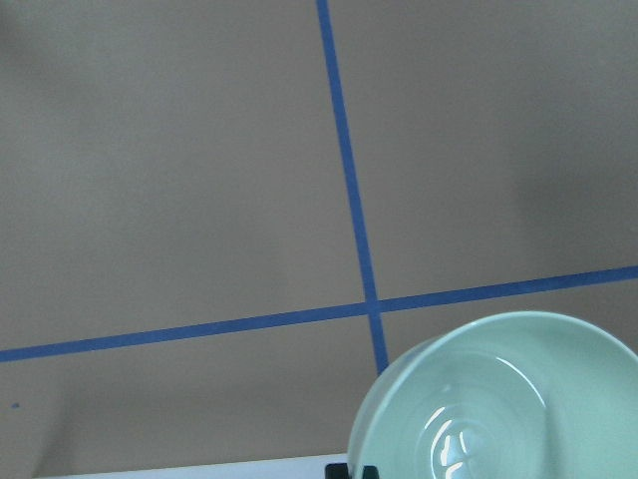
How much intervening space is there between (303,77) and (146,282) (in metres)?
0.217

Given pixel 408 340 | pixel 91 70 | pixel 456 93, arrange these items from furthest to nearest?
pixel 91 70
pixel 456 93
pixel 408 340

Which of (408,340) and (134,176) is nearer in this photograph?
(408,340)

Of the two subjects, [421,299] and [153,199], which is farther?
[153,199]

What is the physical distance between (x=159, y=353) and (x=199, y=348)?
3.3cm

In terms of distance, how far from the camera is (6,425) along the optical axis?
0.388 m

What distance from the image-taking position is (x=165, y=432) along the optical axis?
0.374 metres

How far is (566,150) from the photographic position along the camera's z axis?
1.185 ft

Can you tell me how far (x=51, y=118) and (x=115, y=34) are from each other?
0.094 meters

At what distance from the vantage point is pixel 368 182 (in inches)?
14.82

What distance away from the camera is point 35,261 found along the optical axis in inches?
15.77

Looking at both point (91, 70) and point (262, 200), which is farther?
point (91, 70)

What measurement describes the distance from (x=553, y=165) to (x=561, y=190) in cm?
2.0

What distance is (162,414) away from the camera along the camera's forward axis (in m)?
0.376

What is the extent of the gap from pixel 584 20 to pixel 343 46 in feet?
0.637

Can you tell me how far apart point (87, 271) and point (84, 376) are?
0.087 meters

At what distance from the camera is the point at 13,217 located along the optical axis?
1.334 ft

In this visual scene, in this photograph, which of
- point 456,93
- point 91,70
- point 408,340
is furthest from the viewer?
point 91,70

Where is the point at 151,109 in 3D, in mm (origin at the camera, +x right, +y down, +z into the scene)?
(-146, -116, 403)

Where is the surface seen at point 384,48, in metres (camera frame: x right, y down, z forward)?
(0.054, -0.161, 0.385)

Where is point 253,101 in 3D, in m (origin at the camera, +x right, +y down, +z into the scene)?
(-0.056, -0.119, 0.393)

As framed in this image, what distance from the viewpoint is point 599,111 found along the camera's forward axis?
361 millimetres

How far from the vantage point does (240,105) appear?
0.394m
